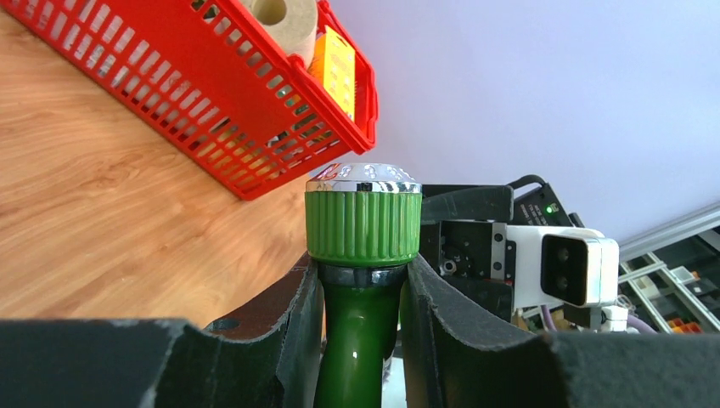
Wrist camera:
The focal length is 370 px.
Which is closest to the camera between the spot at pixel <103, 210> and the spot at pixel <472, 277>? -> spot at pixel <472, 277>
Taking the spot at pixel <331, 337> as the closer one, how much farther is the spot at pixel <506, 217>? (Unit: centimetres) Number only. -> 13.3
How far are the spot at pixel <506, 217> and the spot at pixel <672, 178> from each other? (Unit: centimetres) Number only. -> 69.3
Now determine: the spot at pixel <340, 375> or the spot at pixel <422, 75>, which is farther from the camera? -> spot at pixel <422, 75>
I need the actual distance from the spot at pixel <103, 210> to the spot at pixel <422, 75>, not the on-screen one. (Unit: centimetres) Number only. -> 59.4
